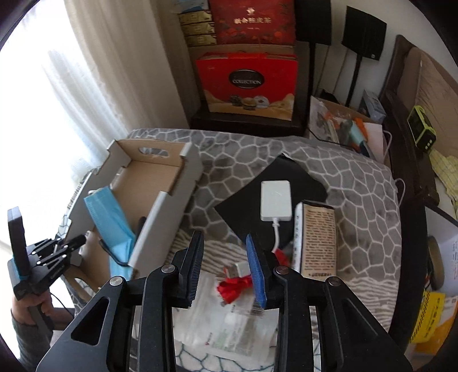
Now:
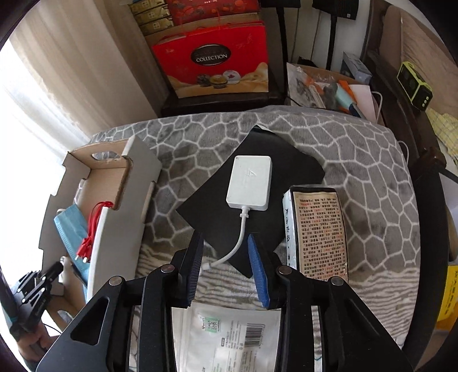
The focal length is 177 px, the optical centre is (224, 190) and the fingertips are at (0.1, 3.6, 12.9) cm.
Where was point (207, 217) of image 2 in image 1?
[236, 215]
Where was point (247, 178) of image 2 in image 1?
[275, 197]
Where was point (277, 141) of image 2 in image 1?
[295, 167]
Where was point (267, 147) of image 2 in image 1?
[287, 170]
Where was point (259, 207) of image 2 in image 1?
[284, 218]
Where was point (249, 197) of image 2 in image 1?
[277, 212]
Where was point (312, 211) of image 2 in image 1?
[315, 219]
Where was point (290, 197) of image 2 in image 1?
[301, 207]
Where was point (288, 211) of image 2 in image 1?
[298, 217]
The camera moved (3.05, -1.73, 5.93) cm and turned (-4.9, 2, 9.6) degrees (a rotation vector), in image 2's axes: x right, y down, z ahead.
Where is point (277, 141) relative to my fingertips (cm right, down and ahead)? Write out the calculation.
Same point in image 1: (295, 167)
Lens distortion: small
Corrected for the turn = (295, 167) rotated by (4.9, -2, -9.6) degrees = (283, 141)
Disparity in x = 283 - 277 = 6 px, too small to triangulate
Depth: about 19.0 cm
Right of the camera: about 6.0 cm
Down from the camera: about -5.5 cm
Offset = (right, down, depth) - fingertips = (6.0, -5.5, 19.0) - (0.1, 3.6, 12.9) = (5.9, -9.1, 6.1) cm
Is that point where the fingertips would close? no
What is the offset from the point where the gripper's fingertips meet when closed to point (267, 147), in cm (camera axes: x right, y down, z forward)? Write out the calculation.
Same point in image 1: (287, 170)
Lens distortion: too large to triangulate
Depth: about 19.1 cm
Right of the camera: about 4.8 cm
Down from the camera: about -4.9 cm
Offset = (right, down, depth) - fingertips = (4.8, -4.9, 19.1) - (0.1, 3.6, 12.9) = (4.7, -8.5, 6.2) cm
Is that point where the fingertips would close? no
